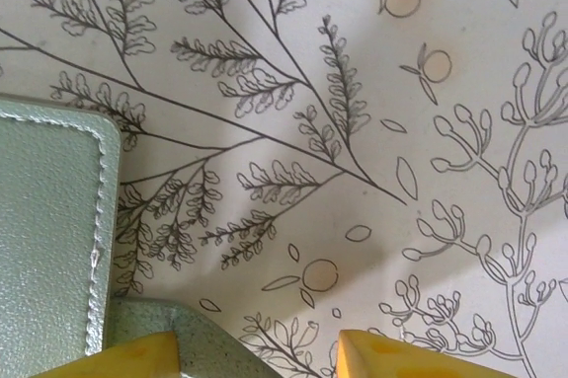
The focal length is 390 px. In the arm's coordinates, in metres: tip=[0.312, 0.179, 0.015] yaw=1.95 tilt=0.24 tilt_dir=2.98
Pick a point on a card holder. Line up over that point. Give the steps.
Card holder: at (27, 172)
Going straight down, the gripper lands at: (259, 350)
Error right in the picture ~ -0.047 m
Error up in the picture ~ 0.045 m
Picture right, in the arm's axes = (cos(yaw), sin(yaw)) = (cos(1.95), sin(1.95)) = (-0.370, 0.929)
Picture up, in the arm's axes = (-sin(yaw), cos(yaw)) = (-0.929, -0.370)
Move = error right * picture right + error up * picture up = -0.047 * (-0.370, 0.929) + 0.045 * (-0.929, -0.370) = (-0.024, -0.060) m
Target = tip + move = (0.312, 0.179) + (-0.024, -0.060) = (0.288, 0.119) m
Distance to move = sqrt((-0.024)**2 + (-0.060)**2) = 0.065 m
Lined up before the move (within 0.02 m)? 0.065 >= 0.02, so no
